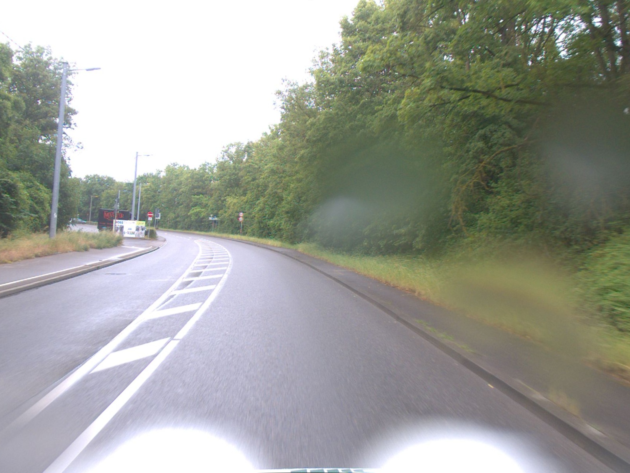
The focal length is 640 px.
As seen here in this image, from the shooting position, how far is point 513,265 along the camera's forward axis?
1966cm

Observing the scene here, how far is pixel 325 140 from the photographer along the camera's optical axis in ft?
123

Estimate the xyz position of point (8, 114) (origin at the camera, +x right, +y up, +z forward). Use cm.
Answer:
(-1819, 691, 3753)

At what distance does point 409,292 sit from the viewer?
53.8ft

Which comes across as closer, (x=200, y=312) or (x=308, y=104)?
(x=200, y=312)

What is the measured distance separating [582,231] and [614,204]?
114 cm

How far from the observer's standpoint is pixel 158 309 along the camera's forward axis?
12740mm

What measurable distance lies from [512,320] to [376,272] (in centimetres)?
1141

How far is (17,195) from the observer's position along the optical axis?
29198mm

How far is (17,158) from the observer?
42.9 meters

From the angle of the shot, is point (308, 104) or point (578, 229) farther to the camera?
point (308, 104)

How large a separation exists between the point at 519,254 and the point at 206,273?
36.1 ft

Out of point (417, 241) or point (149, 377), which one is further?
point (417, 241)

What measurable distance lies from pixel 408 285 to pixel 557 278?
3.79 meters

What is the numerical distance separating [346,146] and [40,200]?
1916 cm

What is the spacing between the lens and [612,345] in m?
7.34

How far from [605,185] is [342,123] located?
23.6 m

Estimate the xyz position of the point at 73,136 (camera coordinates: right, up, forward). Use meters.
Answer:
(-24.02, 9.44, 62.87)

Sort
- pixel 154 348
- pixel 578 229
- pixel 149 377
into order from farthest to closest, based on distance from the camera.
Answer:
pixel 578 229 → pixel 154 348 → pixel 149 377

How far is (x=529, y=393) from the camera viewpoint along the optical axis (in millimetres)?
6029

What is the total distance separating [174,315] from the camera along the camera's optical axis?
37.9 feet

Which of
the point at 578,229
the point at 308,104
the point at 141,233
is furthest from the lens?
the point at 141,233

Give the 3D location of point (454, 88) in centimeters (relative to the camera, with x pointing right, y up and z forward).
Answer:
(345, 349, 1573)
